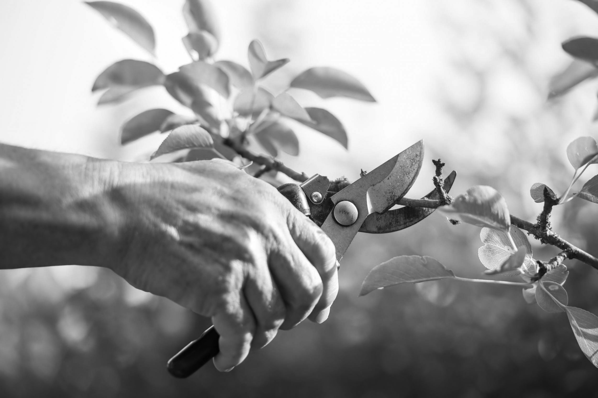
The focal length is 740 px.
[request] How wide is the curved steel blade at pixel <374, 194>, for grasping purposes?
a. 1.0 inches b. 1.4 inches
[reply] a
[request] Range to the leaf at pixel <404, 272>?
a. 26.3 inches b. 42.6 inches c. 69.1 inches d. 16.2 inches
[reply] d
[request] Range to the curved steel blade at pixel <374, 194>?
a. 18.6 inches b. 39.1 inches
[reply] a
